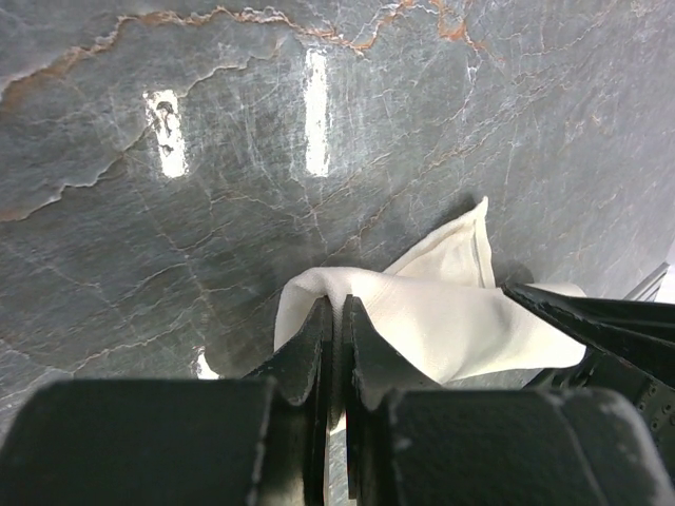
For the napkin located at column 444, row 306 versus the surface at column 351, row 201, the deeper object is the napkin located at column 444, row 306.
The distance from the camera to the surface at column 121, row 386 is 34 mm.
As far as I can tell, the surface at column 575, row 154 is 273 mm from the camera.
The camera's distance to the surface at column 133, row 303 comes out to 117 mm.
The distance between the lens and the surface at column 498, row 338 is 218 mm.
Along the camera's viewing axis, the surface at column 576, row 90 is 240 mm out.
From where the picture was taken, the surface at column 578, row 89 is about 241 mm away.
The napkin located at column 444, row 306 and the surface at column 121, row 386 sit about 167 mm from each other.
